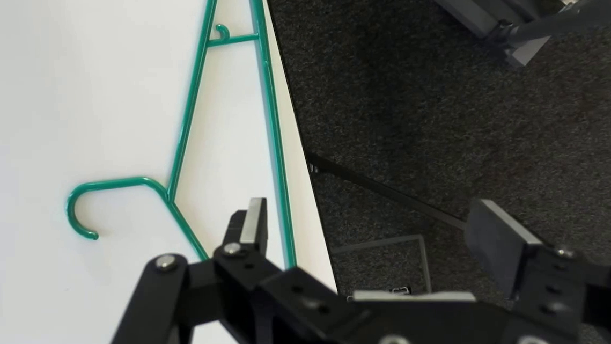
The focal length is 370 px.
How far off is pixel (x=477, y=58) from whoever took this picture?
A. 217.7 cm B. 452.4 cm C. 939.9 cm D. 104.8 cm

D. 104.8 cm

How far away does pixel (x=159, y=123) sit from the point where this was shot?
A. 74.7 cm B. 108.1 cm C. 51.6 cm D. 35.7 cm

D. 35.7 cm

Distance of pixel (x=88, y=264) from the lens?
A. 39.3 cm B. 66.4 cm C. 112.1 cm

A. 39.3 cm

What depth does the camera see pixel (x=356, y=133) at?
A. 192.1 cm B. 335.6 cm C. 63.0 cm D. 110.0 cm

D. 110.0 cm

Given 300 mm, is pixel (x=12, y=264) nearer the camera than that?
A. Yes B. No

B. No

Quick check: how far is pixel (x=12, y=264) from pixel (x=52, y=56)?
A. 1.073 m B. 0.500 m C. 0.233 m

C. 0.233 m

